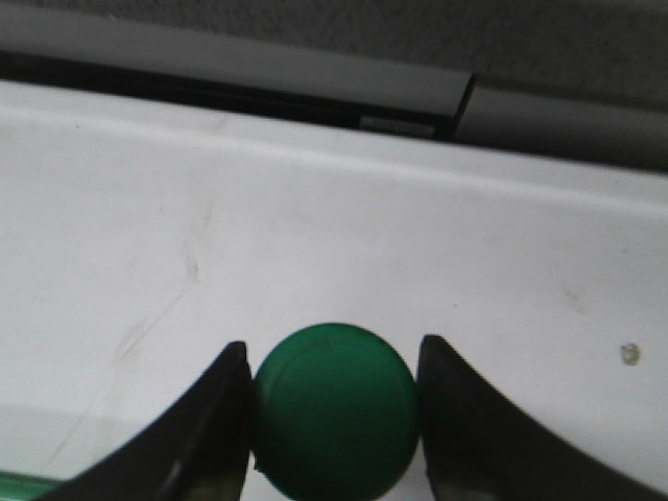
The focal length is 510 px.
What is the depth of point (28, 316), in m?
0.215
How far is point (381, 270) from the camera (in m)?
0.229
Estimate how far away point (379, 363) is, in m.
0.101
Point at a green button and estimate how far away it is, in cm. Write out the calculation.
Location: (335, 416)
Edges: (254, 412), (416, 412)
Size in pixels = 416 - 254 = 162 px
True size: about 3.1 cm
Distance = focal length * true size / size in pixels = 510 * 3.1 / 162 = 9.8 cm
